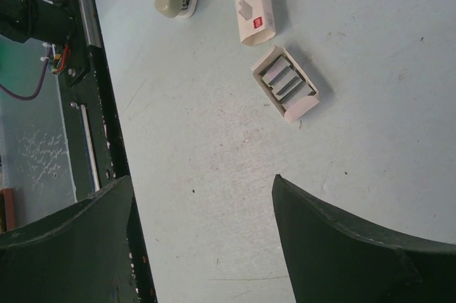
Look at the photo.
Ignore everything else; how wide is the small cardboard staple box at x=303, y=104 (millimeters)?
36
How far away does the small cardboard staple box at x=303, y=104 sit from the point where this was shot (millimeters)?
218
